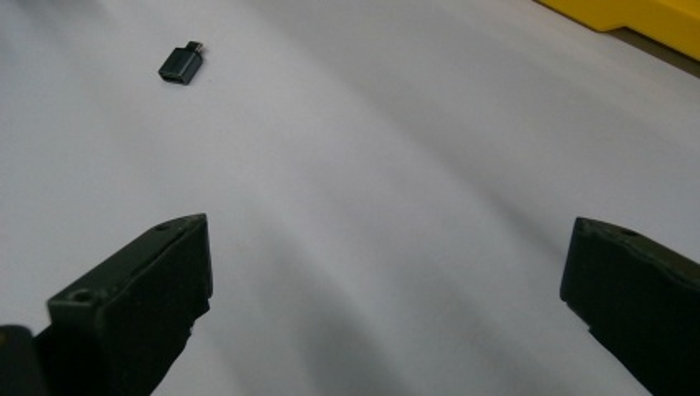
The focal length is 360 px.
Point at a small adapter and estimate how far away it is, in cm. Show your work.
Pixel: (184, 61)
Edges: (171, 54), (195, 70)
Apparent size = sqrt((195 - 171)^2 + (70 - 54)^2) = 29 px
True size ≈ 1.5 cm
Depth = focal length * true size / apparent size = 360 * 1.5 / 29 = 18.6 cm
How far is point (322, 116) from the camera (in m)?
0.168
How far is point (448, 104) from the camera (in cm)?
16.9
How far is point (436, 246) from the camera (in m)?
0.137
